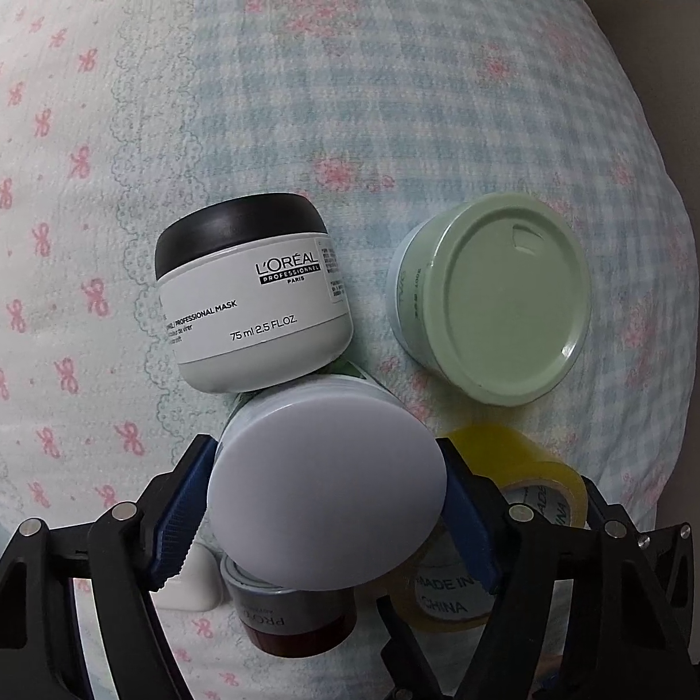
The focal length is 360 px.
> If the photo were flipped upside down, which of the labelled mask jar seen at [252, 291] or the white lid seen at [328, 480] would end up nearer the bottom edge?
the labelled mask jar
> In standard image coordinates, where y grows downward, which of the labelled mask jar or the white lid has the smaller y value?
the labelled mask jar
